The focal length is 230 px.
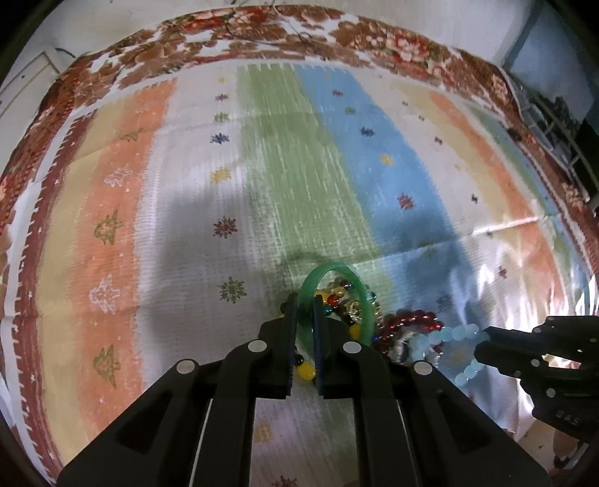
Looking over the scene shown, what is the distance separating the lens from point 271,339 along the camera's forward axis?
8.7 centimetres

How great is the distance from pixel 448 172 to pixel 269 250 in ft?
0.918

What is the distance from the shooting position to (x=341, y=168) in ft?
0.799

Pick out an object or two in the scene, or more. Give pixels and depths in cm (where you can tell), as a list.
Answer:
- green bangle (359, 289)
- striped cloth (187, 224): 19.1 cm
- bracelet (449, 333)

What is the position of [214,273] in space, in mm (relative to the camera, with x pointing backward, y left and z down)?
(-178, 73, 21)

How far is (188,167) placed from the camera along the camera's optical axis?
0.217 m

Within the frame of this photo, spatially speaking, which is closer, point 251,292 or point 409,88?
point 251,292

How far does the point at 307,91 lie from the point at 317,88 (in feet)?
0.074

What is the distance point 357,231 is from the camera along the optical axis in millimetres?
213

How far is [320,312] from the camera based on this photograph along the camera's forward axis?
105mm

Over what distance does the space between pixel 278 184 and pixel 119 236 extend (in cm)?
17.2

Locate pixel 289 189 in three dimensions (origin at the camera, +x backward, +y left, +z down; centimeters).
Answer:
(-22.2, 1.4, -5.7)

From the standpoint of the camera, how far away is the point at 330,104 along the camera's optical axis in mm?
301

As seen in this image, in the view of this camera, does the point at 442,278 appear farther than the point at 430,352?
Yes

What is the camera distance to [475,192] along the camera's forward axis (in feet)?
0.903

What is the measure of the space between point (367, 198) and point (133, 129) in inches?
13.32

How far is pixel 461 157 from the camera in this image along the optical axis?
0.308 meters

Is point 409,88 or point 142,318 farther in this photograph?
point 409,88
